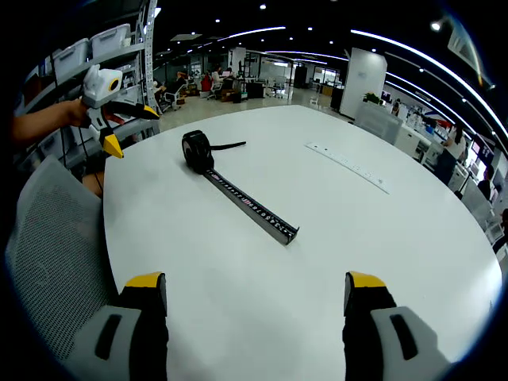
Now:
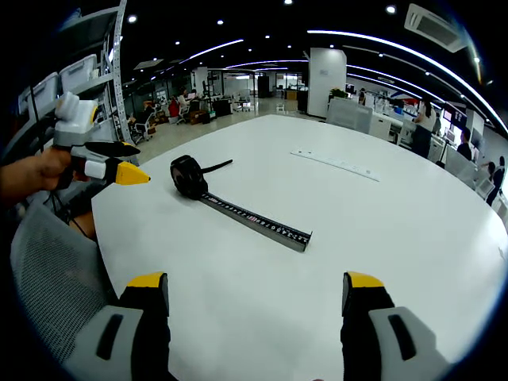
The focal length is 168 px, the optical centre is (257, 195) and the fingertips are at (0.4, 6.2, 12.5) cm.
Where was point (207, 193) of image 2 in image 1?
[212, 169]
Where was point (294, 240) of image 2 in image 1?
[279, 232]
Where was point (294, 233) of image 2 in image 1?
[282, 225]
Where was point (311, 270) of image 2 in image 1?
[297, 266]
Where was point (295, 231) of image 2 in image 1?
[283, 222]
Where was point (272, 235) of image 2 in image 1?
[261, 222]
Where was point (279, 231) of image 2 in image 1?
[268, 219]
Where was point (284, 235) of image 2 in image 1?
[272, 224]
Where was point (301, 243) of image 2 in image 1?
[286, 235]
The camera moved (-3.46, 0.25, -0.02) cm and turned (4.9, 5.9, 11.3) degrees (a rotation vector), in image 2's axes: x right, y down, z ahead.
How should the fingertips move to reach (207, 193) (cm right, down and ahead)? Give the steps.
In image 1: (212, 169)
Lens distortion: small
Corrected for the turn = (212, 169) rotated by (-4.9, -5.9, -11.3) degrees = (190, 194)
Shift in x = 190 - 207 = -17 px
Pixels from centre = 190 - 257 = -67 px
Depth = (focal length * move right - pixels from centre * move ahead) / shift = (168 * (-3.46) - (-67) * (-0.02)) / (-17) = (-581.28 - 1.34) / (-17) = -582.62 / (-17) = 34.3 cm
Right of the camera: about -10.4 cm
Down from the camera: about -0.5 cm
Offset = (right, down, depth) - fingertips = (-10.4, -0.5, 34.3) - (0.4, 6.2, 12.5) = (-10.8, -6.7, 21.8) cm
Would closing now pinch that exact spot? no
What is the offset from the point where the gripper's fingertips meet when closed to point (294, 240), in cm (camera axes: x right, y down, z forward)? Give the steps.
In image 1: (279, 232)
Lens distortion: small
Corrected for the turn = (279, 232) rotated by (-4.9, -5.9, -11.3) degrees = (270, 243)
Shift in x = 270 - 294 = -24 px
Pixels from centre = 270 - 257 = 13 px
Depth = (focal length * move right - pixels from centre * move ahead) / shift = (168 * (-3.46) - 13 * (-0.02)) / (-24) = (-581.28 - (-0.26)) / (-24) = -581.02 / (-24) = 24.2 cm
Right of the camera: about 5.6 cm
Down from the camera: about 6.8 cm
Offset = (right, down, depth) - fingertips = (5.6, 6.8, 24.2) - (0.4, 6.2, 12.5) = (5.2, 0.6, 11.7) cm
Would closing now pinch that exact spot? no
